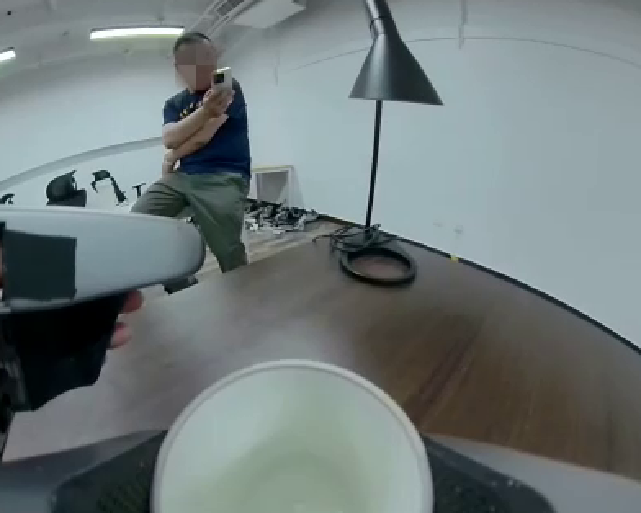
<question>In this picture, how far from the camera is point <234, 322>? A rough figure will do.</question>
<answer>About 30 cm.</answer>
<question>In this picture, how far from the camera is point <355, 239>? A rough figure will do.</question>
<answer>About 54 cm.</answer>
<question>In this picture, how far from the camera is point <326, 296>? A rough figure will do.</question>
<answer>About 36 cm.</answer>
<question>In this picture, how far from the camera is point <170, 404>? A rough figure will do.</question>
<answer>About 18 cm.</answer>
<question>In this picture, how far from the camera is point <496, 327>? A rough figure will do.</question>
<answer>About 31 cm.</answer>
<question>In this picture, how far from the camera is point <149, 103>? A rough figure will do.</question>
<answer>About 355 cm.</answer>
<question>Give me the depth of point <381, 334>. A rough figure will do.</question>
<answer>About 29 cm.</answer>
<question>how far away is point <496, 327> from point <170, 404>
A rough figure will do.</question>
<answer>About 42 cm.</answer>
